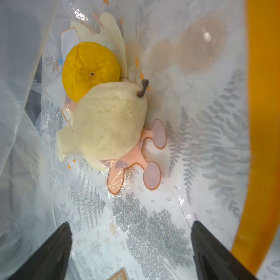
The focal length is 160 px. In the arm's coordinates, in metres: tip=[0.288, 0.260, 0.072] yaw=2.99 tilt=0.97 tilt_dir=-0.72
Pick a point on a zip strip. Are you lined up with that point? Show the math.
Zip strip: at (276, 121)
Spot straight below the gripper: (186, 204)
Gap right in the image ≈ 0.055 m
Gap up in the image ≈ 0.062 m
Image right, in the arm's axes = (cos(yaw), sin(yaw)) = (cos(2.99), sin(2.99)) = (-0.989, 0.151)
Image up, in the arm's axes = (-sin(yaw), cos(yaw)) = (-0.151, -0.989)
Move = gap right · image right + gap up · image up = 0.055 · (-0.989, 0.151) + 0.062 · (-0.151, -0.989) = (-0.064, -0.053) m
New position = tip + move = (0.288, 0.260) + (-0.064, -0.053) = (0.224, 0.207) m
Distance to move = √((-0.064)² + (-0.053)²) = 0.083 m
Lined up (within 0.02 m)? 0.083 ≥ 0.02, so no
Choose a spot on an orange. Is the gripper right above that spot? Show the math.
Orange: at (86, 66)
Spot straight below the gripper: (186, 204)
Gap right in the image ≈ -0.096 m
Gap up in the image ≈ 0.129 m
Image right, in the arm's axes = (cos(yaw), sin(yaw)) = (cos(2.99), sin(2.99)) = (-0.989, 0.151)
Image up, in the arm's axes = (-sin(yaw), cos(yaw)) = (-0.151, -0.989)
Move = gap right · image right + gap up · image up = -0.096 · (-0.989, 0.151) + 0.129 · (-0.151, -0.989) = (0.075, -0.142) m
New position = tip + move = (0.288, 0.260) + (0.075, -0.142) = (0.363, 0.118) m
Distance to move = √(0.075² + (-0.142)²) = 0.161 m
Lined up (within 0.02 m)? 0.161 ≥ 0.02, so no
